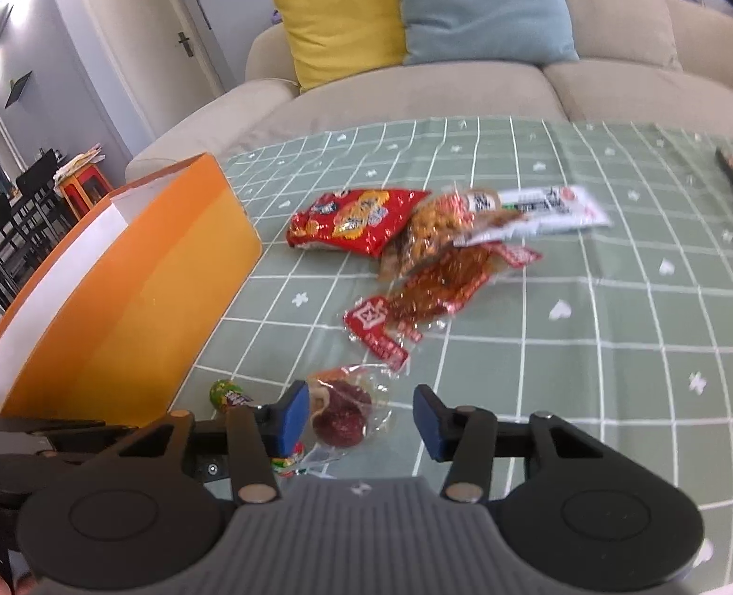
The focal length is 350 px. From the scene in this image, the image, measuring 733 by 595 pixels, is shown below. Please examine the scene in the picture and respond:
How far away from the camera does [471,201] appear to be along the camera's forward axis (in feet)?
0.84

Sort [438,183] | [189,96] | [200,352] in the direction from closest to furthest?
[200,352] < [438,183] < [189,96]

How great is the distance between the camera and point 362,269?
280 mm

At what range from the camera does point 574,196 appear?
10.20 inches

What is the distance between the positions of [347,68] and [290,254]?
2.681 feet

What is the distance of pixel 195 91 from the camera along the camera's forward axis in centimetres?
223.3

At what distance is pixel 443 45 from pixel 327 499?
93.5 cm

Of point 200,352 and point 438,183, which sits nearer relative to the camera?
point 200,352

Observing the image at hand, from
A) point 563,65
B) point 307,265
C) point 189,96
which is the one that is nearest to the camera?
point 307,265

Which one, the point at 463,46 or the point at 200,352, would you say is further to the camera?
the point at 463,46

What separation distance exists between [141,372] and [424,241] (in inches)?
8.84

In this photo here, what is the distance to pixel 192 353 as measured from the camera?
0.26m

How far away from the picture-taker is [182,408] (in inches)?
9.12

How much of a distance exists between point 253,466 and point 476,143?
0.43 m

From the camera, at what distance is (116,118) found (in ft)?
5.35

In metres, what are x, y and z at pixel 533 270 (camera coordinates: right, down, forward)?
(0.117, -0.020, 0.228)

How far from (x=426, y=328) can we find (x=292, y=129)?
0.55 metres

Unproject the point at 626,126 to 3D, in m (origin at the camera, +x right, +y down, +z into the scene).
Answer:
(0.365, -0.244, 0.350)

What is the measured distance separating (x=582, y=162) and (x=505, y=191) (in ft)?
0.37

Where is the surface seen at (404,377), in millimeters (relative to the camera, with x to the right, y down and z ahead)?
(22, 47, 203)

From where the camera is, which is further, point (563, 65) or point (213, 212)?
point (563, 65)

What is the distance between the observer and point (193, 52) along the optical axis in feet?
6.82

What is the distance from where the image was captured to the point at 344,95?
0.69 meters
